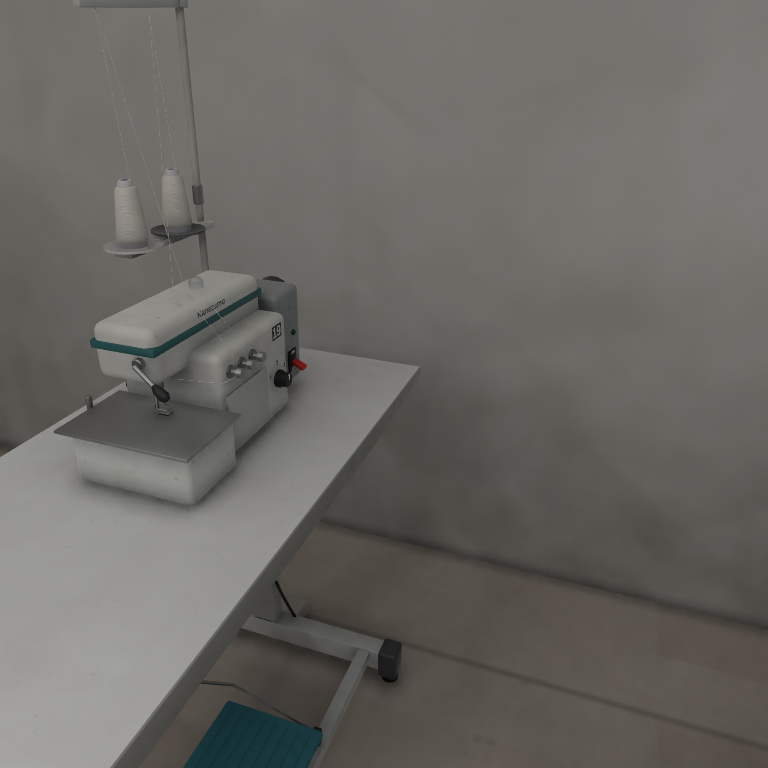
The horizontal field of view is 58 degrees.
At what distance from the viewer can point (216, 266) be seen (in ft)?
6.49

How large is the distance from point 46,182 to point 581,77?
1548 mm

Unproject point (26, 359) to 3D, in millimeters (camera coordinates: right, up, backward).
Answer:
(-1244, 85, -2403)

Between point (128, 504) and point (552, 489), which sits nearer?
point (128, 504)

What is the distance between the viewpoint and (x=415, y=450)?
78.81 inches

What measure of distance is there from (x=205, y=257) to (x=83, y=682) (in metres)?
0.98

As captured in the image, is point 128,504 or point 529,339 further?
point 529,339

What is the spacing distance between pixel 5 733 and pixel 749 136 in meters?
1.58

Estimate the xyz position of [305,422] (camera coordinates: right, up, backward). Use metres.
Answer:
(-0.145, -0.071, -1.277)

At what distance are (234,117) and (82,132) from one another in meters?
0.50

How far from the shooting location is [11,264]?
88.41 inches

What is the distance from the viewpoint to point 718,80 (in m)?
1.39

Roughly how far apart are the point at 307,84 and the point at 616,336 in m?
0.97

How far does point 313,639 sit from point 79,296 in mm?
1309

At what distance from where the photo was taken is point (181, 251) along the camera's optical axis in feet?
6.56

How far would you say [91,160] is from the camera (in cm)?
197.7

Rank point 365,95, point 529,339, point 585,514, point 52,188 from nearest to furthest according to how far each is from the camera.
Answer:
point 365,95, point 529,339, point 585,514, point 52,188

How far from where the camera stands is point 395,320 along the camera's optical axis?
6.081 feet

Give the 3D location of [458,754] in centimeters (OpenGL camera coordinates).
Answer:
(16.3, -80.9, -150.7)

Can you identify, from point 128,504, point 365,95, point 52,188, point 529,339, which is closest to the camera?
point 128,504

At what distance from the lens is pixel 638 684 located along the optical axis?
1.68m

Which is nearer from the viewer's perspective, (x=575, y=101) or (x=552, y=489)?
(x=575, y=101)

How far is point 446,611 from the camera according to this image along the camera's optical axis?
1.89 m
